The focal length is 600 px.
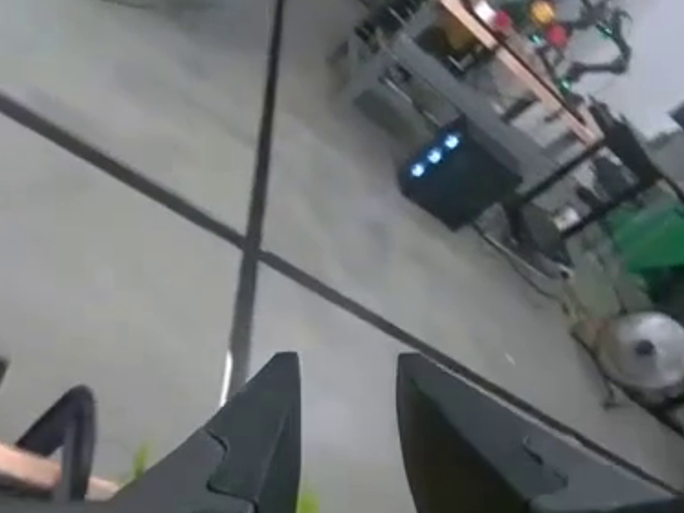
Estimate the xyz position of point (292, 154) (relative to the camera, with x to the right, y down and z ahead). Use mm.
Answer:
(-153, -304, 1790)

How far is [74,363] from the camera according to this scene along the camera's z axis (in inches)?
37.97

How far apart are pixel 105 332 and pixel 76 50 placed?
2.590 ft

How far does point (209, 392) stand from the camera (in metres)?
1.112

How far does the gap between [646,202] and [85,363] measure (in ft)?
8.449

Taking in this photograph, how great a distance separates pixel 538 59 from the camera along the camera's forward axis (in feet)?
7.261

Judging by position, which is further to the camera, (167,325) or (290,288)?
(290,288)

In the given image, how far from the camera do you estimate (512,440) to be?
2.86 inches

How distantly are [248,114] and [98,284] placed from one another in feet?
2.874

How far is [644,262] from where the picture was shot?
302.8 cm

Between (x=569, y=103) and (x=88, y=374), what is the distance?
2022 millimetres

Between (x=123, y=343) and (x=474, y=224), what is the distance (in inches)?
65.15

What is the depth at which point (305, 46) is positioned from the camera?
2.291m

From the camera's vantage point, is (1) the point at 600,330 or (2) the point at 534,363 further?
(1) the point at 600,330

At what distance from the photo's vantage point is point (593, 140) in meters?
2.352

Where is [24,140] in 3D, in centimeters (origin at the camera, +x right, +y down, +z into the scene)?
(-64.6, -23.7, 116.3)

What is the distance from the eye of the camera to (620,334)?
2.478m

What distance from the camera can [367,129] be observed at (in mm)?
2255

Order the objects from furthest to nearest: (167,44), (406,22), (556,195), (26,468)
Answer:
(556,195), (406,22), (167,44), (26,468)

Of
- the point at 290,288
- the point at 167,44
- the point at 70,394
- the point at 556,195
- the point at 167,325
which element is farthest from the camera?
the point at 556,195

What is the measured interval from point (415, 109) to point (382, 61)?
50.1 cm

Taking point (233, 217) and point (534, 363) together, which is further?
point (534, 363)

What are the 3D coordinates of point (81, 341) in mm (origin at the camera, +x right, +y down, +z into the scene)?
(-454, 148, 999)
